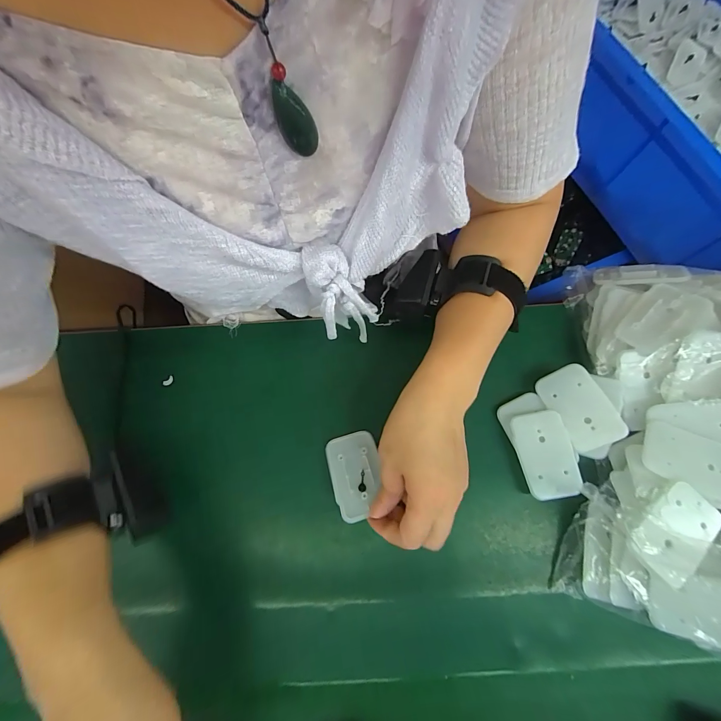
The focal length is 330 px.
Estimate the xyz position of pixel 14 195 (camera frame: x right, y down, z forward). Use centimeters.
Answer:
(-16.8, -8.0, 16.0)

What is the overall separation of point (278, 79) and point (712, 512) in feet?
1.221

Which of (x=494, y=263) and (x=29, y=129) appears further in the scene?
(x=494, y=263)

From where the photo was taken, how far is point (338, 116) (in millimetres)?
162

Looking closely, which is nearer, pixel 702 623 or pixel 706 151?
pixel 702 623

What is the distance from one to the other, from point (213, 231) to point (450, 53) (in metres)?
0.136

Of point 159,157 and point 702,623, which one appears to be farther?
point 702,623

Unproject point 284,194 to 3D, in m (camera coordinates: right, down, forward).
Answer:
(-0.041, -0.089, 0.177)

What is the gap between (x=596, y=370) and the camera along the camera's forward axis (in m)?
0.291

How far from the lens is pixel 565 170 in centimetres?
24.6

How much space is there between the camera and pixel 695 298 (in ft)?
0.876

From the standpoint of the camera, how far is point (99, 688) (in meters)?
0.165

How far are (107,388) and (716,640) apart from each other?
0.495m

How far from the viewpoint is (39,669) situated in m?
0.166

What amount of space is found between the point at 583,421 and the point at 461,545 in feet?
0.472

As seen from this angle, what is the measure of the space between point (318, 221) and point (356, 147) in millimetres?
43

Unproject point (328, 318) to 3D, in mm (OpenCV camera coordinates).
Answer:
(-22, -28, 223)

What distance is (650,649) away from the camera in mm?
236

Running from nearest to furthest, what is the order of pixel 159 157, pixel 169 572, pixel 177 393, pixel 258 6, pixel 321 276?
1. pixel 258 6
2. pixel 159 157
3. pixel 321 276
4. pixel 169 572
5. pixel 177 393

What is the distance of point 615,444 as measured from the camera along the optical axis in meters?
0.272

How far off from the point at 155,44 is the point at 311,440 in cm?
27.8

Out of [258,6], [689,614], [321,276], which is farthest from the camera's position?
[689,614]

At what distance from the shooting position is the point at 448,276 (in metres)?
0.286
